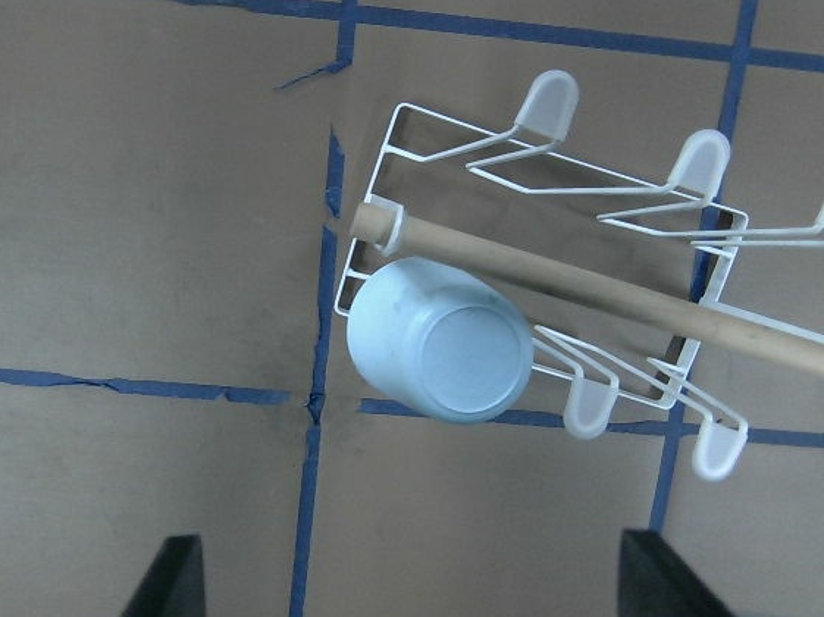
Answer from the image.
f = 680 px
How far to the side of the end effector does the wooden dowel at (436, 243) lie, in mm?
Just about 17 millimeters to the right.
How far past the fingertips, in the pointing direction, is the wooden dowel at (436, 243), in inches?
3.9 inches more.
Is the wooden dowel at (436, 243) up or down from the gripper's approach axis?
Shift up.
